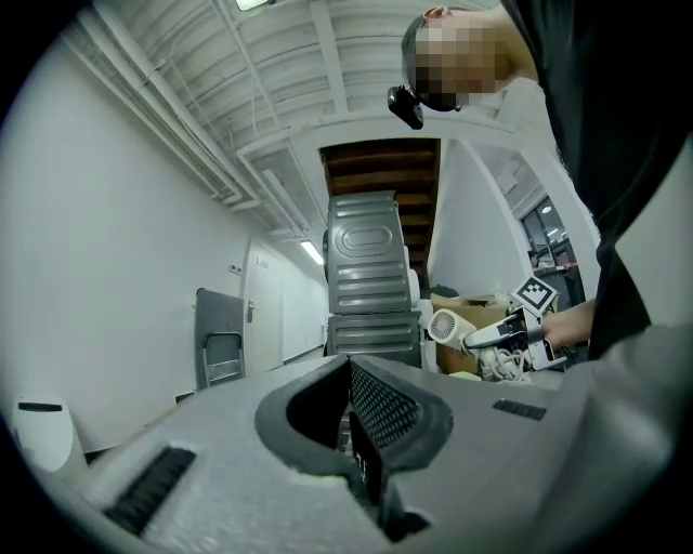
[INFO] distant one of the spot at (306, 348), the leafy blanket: leafy blanket not found
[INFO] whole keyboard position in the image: not in the image
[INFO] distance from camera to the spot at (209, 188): 4.7 feet
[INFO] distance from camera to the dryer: 1.0 feet
